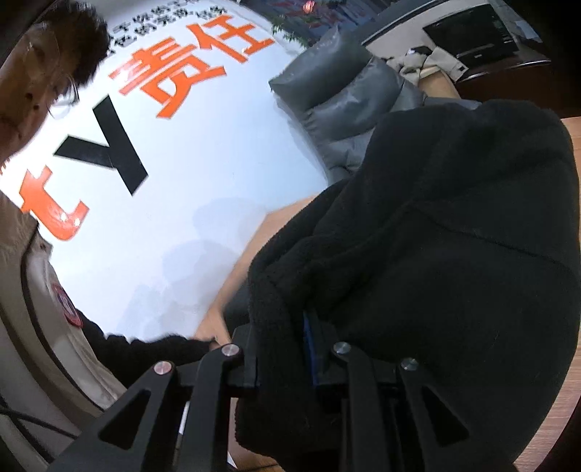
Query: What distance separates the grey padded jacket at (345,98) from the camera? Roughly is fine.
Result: About 33 in.
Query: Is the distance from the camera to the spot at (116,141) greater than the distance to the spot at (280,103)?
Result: No
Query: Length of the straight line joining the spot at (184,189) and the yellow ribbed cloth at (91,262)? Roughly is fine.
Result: This photo doesn't show any yellow ribbed cloth.
